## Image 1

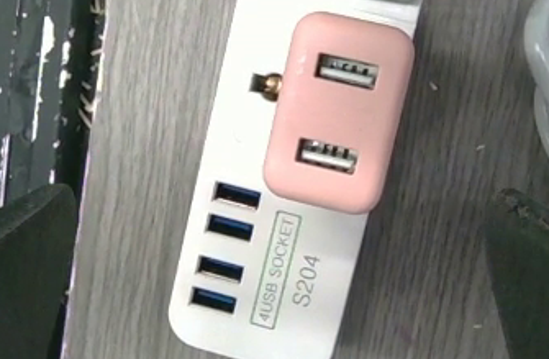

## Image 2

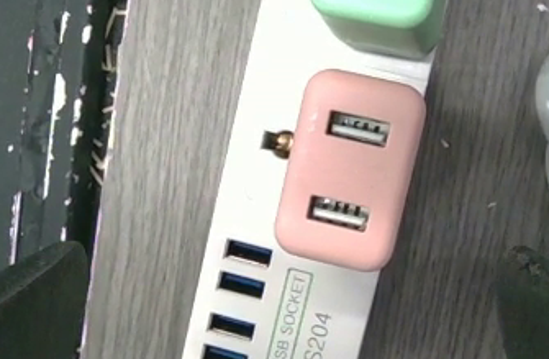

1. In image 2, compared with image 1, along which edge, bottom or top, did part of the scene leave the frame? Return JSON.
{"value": "bottom"}
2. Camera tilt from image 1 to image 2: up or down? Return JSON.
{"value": "up"}
